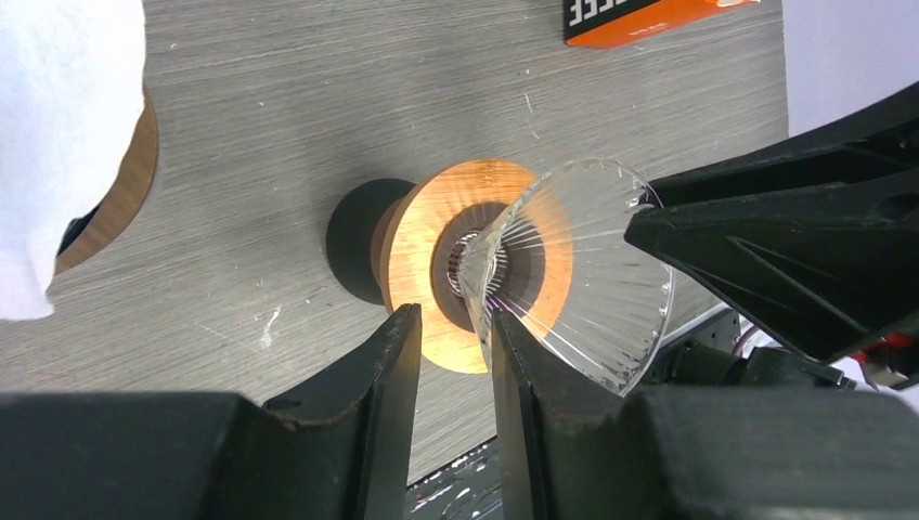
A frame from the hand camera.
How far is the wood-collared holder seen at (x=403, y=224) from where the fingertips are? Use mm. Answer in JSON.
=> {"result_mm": 60}
